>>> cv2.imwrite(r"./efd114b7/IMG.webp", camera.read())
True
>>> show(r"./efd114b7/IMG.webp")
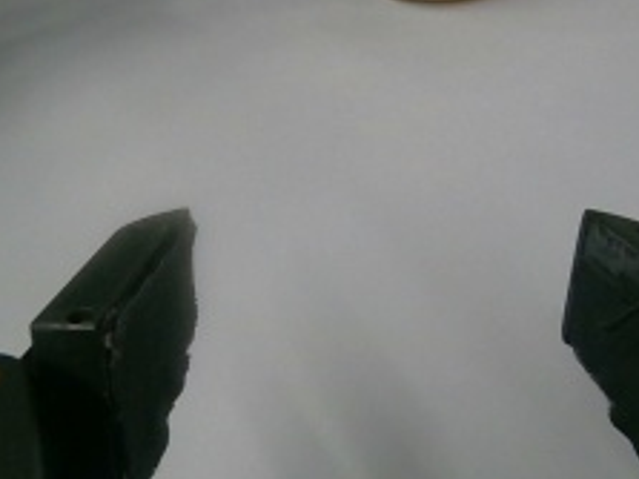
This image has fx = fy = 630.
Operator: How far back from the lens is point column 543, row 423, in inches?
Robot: The camera is separated from point column 543, row 423 by 7.3in.
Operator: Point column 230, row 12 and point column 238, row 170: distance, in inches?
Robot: Point column 238, row 170 lies at a distance from point column 230, row 12 of about 4.9in.
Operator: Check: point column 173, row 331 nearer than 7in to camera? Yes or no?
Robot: yes
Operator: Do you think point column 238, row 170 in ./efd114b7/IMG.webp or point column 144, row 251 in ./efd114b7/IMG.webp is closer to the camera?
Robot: Of point column 238, row 170 in ./efd114b7/IMG.webp and point column 144, row 251 in ./efd114b7/IMG.webp, nearest the camera position is point column 144, row 251 in ./efd114b7/IMG.webp.
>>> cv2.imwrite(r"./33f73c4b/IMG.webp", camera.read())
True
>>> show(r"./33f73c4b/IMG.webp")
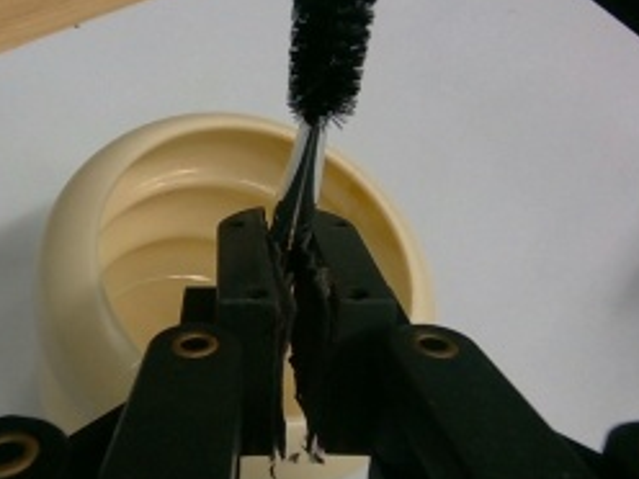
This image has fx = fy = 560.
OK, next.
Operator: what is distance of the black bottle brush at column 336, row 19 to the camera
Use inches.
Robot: Relative to the camera, the black bottle brush at column 336, row 19 sits at a depth of 3.3in.
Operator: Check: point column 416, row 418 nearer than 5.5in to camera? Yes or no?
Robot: yes
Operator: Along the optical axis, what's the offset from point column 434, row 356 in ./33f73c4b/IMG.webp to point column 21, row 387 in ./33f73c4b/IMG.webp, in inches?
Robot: Taking point column 434, row 356 in ./33f73c4b/IMG.webp as the reference, point column 21, row 387 in ./33f73c4b/IMG.webp is farther away by 4.3in.
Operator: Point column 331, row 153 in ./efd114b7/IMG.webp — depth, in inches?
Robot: The camera depth at point column 331, row 153 in ./efd114b7/IMG.webp is 10.5in.
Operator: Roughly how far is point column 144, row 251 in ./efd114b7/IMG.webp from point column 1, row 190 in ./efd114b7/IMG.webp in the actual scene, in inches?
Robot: The straight-line distance between point column 144, row 251 in ./efd114b7/IMG.webp and point column 1, row 190 in ./efd114b7/IMG.webp is 9.2in.
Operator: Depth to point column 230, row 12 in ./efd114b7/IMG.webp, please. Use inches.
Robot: The camera is separated from point column 230, row 12 in ./efd114b7/IMG.webp by 13.6in.
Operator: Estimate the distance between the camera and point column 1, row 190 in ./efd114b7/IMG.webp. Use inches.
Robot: Point column 1, row 190 in ./efd114b7/IMG.webp lies at roughly 11.2in from the camera.
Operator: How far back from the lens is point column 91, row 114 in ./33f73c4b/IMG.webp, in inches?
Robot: Judging by eye, point column 91, row 114 in ./33f73c4b/IMG.webp is 9.9in from the camera.
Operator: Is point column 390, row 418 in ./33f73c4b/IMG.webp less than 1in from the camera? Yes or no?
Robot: no
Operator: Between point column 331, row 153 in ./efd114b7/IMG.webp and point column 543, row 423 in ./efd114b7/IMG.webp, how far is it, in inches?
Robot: Point column 543, row 423 in ./efd114b7/IMG.webp and point column 331, row 153 in ./efd114b7/IMG.webp sit about 5.4in from each other.
